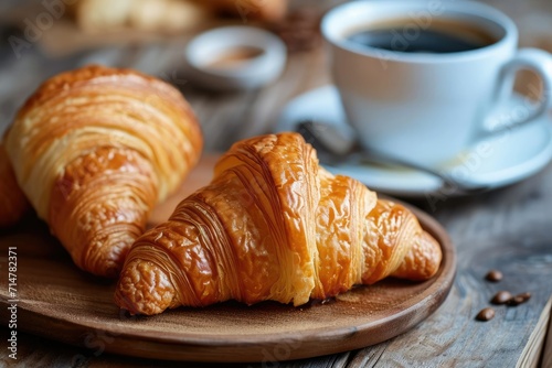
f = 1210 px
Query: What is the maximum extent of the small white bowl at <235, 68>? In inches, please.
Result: roughly 2.4 inches
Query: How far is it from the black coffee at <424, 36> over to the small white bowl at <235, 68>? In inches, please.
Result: roughly 5.5 inches
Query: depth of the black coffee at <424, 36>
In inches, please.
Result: roughly 24.7 inches
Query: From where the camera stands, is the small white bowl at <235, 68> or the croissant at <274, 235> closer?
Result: the croissant
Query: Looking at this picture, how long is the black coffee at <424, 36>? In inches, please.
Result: roughly 3.0 inches
